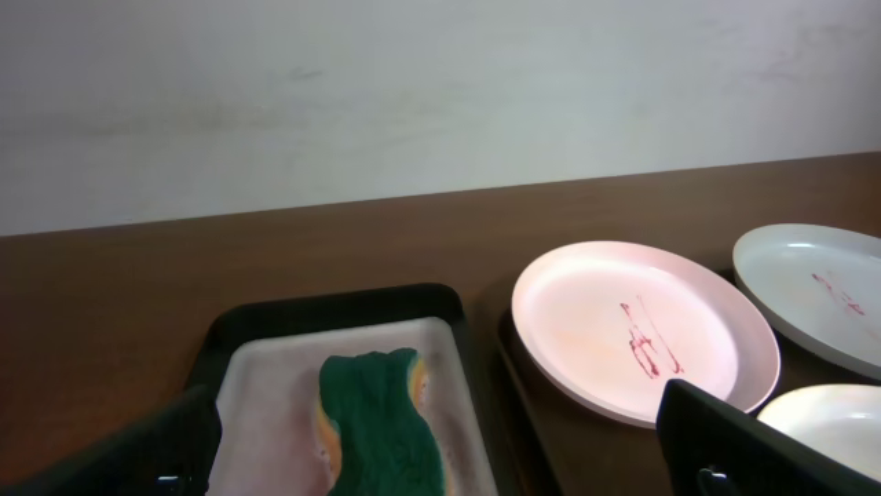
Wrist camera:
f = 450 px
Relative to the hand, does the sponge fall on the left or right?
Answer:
left
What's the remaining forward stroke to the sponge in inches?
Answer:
approx. 4.3 in
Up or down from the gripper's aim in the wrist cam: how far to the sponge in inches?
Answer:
down by 5.2 in
